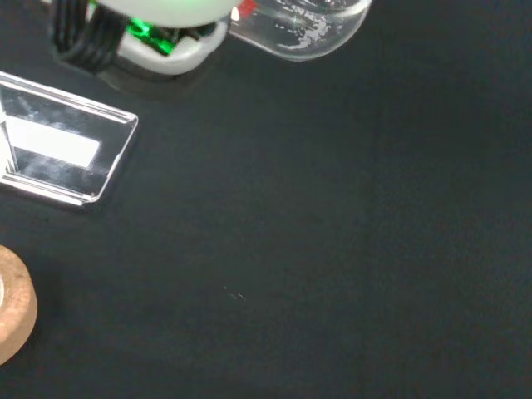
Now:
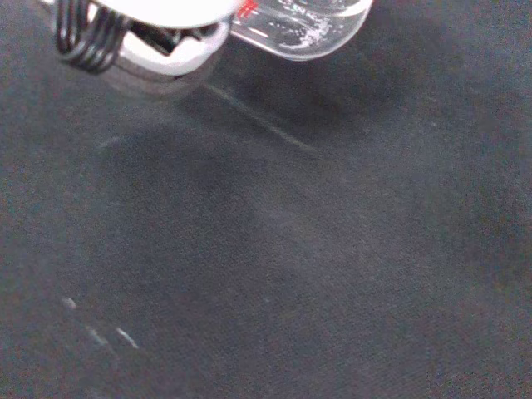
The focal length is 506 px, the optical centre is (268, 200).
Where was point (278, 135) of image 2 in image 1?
[285, 233]
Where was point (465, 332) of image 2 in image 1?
[349, 297]
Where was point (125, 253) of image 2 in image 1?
[240, 272]
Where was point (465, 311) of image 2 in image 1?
[349, 291]
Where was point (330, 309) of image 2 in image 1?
[305, 289]
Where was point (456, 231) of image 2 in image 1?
[347, 265]
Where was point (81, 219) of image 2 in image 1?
[225, 261]
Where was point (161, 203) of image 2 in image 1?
[249, 256]
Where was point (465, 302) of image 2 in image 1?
[349, 288]
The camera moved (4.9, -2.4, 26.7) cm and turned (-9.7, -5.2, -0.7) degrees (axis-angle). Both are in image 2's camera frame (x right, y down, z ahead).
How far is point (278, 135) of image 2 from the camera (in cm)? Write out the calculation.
In image 1: (285, 233)
Lens distortion: small
With the camera's turn undone = (285, 233) rotated by (9.7, 5.2, 0.7) degrees = (332, 147)
Parallax in x = 332 - 278 = 54 px
Pixels from centre = 332 - 268 = 64 px
Depth = (focal length * move right - pixels from centre * move ahead) / parallax = (506 * 4.9 - 64 * 26.7) / 54 = (2479.4 - 1708.8) / 54 = 770.6 / 54 = 14.3 cm
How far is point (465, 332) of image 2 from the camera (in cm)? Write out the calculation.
In image 1: (349, 297)
Lens distortion: small
With the camera's turn undone = (349, 297) rotated by (9.7, 5.2, 0.7) degrees = (394, 212)
Parallax in y = 212 - 332 = -120 px
Pixels from centre = 212 - 200 = 12 px
Depth = (focal length * move down - pixels from centre * move ahead) / parallax = (506 * (-2.4) - 12 * 26.7) / (-120) = (-1214.4 - 320.4) / (-120) = -1534.8 / (-120) = 12.8 cm
